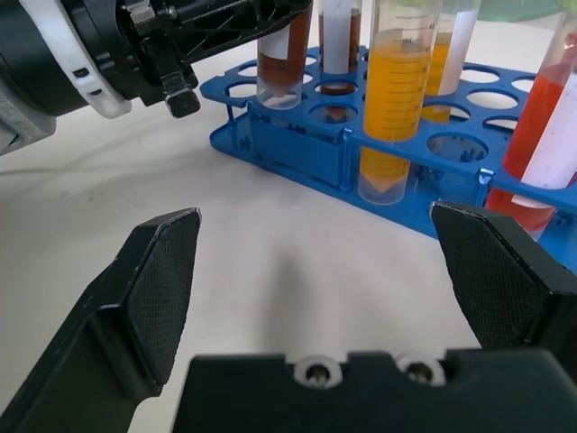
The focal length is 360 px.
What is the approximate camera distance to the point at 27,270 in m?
0.180

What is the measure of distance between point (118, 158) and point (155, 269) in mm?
213

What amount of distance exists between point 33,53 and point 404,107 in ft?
0.508

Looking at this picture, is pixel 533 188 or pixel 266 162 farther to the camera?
pixel 266 162

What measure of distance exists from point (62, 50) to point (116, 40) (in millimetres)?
20

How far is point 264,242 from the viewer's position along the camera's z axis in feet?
0.612

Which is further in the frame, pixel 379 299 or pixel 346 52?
pixel 346 52

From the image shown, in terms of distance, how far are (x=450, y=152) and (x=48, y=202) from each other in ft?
0.786

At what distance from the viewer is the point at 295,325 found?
149 millimetres

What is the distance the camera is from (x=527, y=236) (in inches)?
2.89

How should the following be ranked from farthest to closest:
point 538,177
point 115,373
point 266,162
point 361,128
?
point 266,162 → point 361,128 → point 538,177 → point 115,373

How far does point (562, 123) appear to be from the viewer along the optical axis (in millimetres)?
125

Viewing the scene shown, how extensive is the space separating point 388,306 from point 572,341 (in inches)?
3.70

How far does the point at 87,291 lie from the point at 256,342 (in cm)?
9.2

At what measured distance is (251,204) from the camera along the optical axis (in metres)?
0.210

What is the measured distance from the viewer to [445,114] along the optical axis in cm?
20.7

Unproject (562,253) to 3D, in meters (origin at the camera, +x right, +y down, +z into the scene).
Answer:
(0.126, 0.017, 0.159)

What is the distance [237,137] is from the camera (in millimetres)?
254

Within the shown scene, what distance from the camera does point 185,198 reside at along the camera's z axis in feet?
0.714

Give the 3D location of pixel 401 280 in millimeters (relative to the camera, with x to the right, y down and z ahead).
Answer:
(54, 29, 163)

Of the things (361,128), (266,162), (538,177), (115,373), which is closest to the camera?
(115,373)

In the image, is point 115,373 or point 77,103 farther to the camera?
point 77,103

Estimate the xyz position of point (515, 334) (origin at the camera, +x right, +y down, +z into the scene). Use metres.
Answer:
(0.045, 0.023, 0.068)
